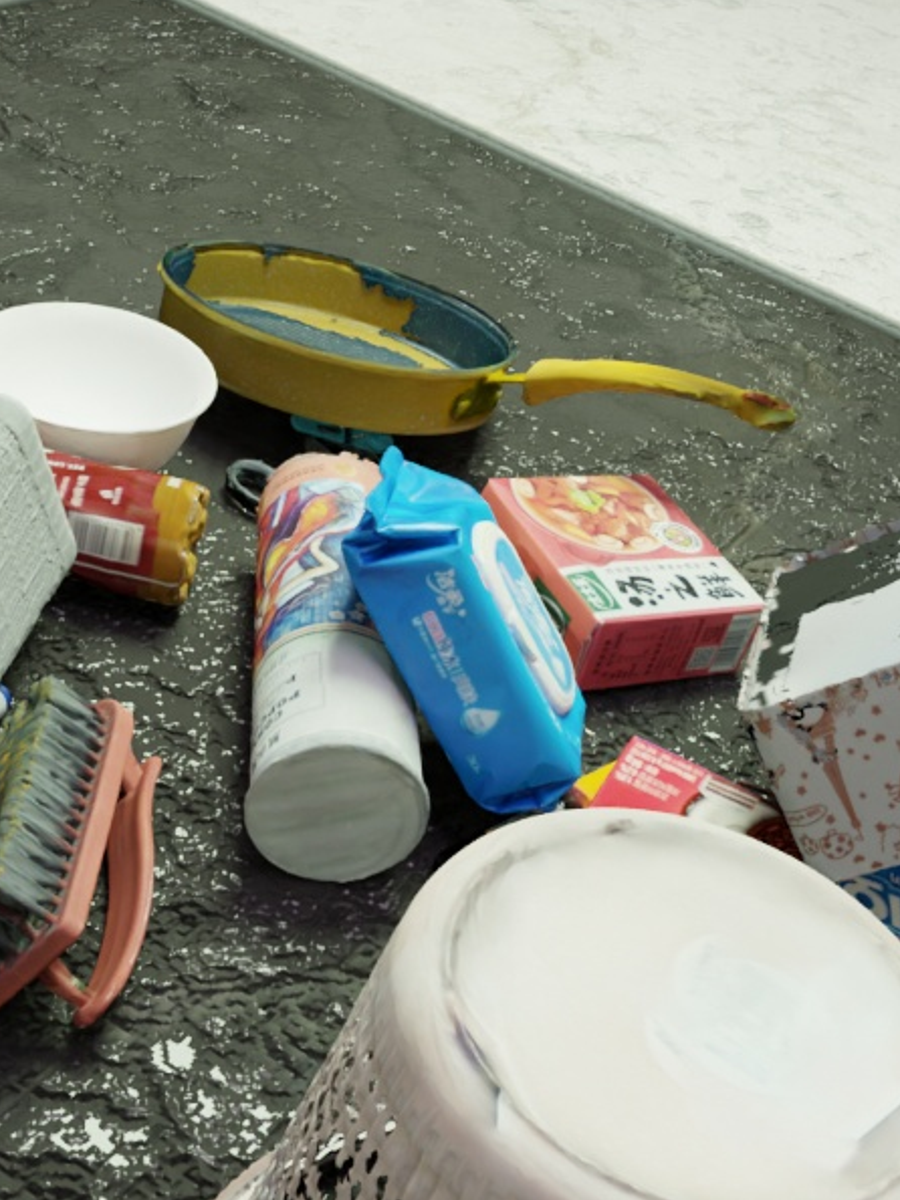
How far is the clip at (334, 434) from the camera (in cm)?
96.4
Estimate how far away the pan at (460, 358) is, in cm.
97.4
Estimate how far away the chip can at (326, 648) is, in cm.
79.0
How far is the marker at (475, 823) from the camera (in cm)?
77.8
